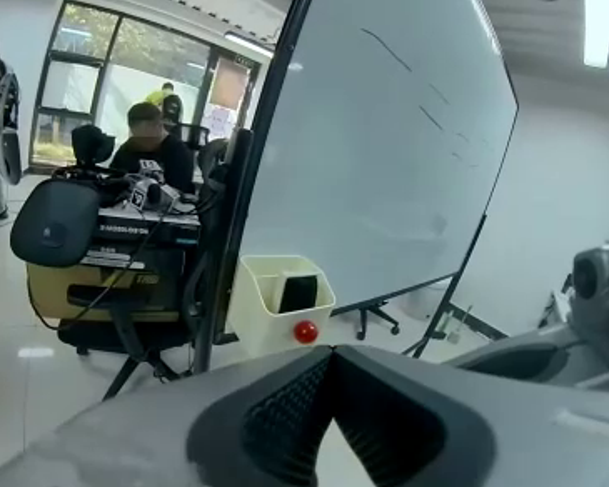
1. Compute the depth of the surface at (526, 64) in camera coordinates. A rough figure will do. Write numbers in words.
One hundred seventy-seven centimetres.
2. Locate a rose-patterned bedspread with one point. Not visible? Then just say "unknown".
unknown
